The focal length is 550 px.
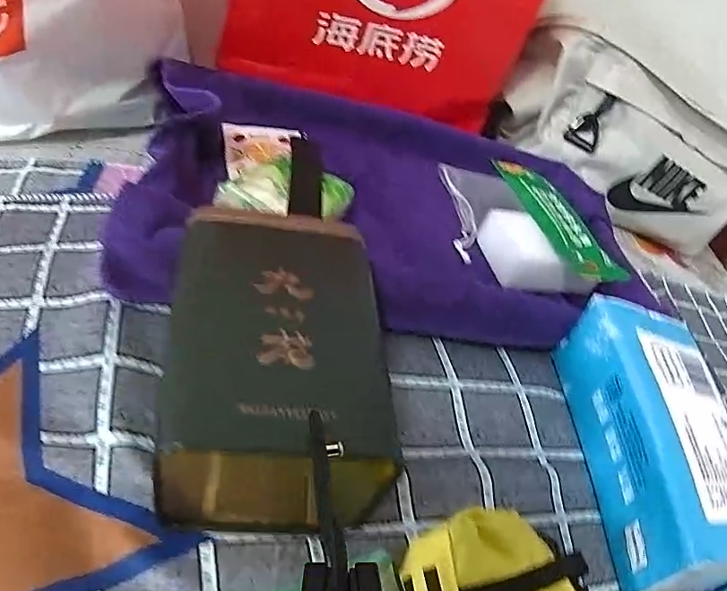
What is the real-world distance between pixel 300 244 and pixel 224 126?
0.20m

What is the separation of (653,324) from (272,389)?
235 mm

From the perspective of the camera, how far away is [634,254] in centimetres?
50.5

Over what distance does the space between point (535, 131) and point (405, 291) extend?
0.967 feet

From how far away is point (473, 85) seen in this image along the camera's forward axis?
1.414 feet

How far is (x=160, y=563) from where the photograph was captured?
172mm

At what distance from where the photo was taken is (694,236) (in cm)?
54.7

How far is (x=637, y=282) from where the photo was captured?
38.5 cm

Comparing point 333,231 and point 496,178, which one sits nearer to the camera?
point 333,231

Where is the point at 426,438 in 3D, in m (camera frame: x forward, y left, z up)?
(0.254, -0.030, -0.067)

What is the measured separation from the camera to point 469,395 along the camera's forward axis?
11.10 inches

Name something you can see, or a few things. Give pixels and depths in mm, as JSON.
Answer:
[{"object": "purple towel", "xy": [409, 212], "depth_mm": 383}, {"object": "sponge pack", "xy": [534, 239], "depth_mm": 354}]

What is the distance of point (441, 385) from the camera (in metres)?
0.28

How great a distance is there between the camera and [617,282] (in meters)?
0.39

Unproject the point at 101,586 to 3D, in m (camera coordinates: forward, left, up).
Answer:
(0.157, 0.093, -0.098)

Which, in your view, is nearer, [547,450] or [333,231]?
[333,231]

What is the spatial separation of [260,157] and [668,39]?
0.51 m

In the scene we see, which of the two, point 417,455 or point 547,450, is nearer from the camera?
point 417,455
